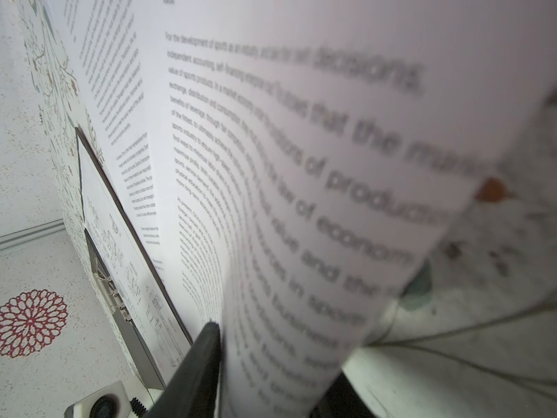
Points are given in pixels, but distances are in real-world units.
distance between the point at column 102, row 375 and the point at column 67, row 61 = 0.851 m
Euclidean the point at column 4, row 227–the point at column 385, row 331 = 1.002 m
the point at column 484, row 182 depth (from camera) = 0.054 m
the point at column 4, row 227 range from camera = 0.624 m
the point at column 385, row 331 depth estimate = 0.081 m
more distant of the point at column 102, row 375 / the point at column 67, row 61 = the point at column 102, row 375
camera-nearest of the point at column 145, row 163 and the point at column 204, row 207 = the point at column 204, row 207
